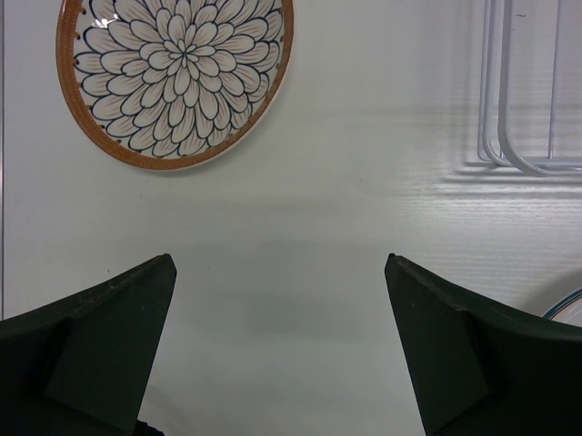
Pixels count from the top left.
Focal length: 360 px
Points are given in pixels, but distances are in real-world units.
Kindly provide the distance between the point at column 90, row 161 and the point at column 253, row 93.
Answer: 6.8 inches or so.
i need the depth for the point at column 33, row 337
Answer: 2.7 inches, roughly.
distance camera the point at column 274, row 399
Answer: It's about 11.7 inches away.
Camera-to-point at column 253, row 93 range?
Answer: It's roughly 11.0 inches from the lens.
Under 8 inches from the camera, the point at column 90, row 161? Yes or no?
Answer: No.
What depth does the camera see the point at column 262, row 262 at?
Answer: About 11.7 inches from the camera.
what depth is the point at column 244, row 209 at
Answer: Its depth is about 11.7 inches.
